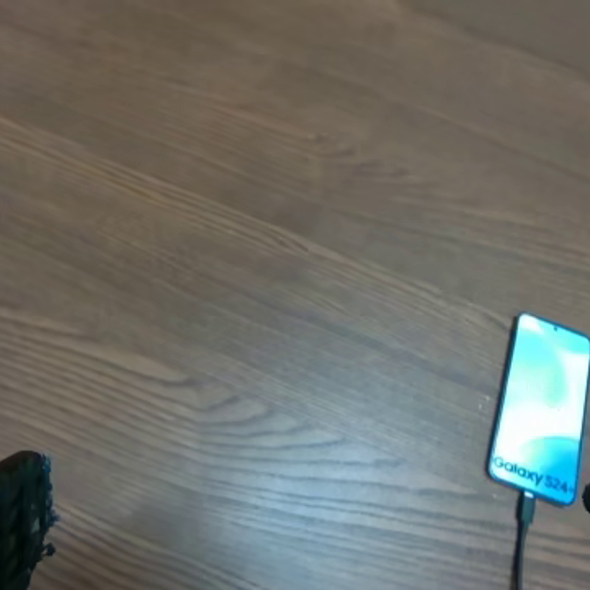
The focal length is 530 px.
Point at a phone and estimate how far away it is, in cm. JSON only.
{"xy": [538, 433], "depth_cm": 45.0}
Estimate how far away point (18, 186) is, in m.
0.475
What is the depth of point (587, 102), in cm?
64.1
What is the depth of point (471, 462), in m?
0.438
